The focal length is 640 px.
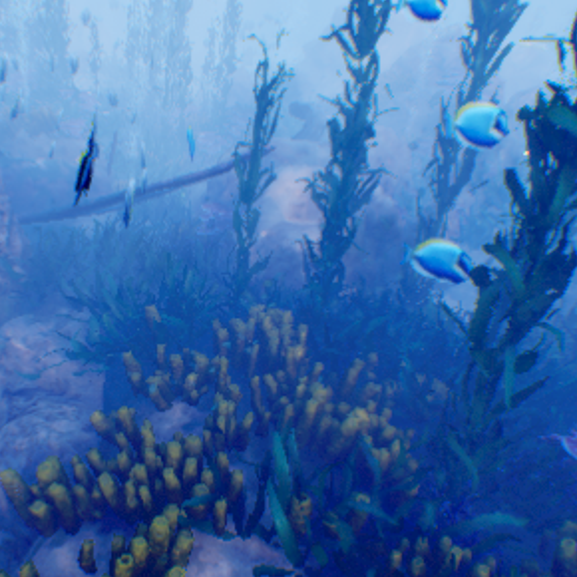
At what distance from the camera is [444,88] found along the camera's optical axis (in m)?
23.1

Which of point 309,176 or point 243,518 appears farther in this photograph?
point 309,176

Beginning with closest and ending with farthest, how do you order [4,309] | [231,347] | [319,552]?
[319,552], [231,347], [4,309]

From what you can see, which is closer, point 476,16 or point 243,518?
point 243,518

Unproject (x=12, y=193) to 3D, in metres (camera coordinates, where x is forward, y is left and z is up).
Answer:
(13.27, 6.05, 2.04)

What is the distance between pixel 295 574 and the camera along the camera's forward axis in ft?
17.5

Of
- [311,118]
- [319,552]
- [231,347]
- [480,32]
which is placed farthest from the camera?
[311,118]

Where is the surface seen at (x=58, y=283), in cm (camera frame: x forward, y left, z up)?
(1101, 419, 7)

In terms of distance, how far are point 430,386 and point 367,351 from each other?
0.89 m

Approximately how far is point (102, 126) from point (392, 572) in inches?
759

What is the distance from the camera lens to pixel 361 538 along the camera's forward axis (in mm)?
5579

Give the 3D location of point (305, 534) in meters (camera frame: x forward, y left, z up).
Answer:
(5.75, -0.12, -2.26)

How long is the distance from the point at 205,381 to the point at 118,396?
1.15 metres

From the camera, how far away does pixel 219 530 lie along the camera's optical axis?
5.36m

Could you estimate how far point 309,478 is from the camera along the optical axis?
19.8 feet

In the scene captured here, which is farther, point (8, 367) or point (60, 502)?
point (8, 367)

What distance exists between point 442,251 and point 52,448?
4.66m

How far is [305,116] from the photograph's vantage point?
19.0 m

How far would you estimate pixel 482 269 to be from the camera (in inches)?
235

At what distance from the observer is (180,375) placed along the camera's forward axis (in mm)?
7601

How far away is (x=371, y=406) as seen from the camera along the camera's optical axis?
7.09 metres

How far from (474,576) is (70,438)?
14.4 ft

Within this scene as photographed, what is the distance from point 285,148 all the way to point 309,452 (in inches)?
439
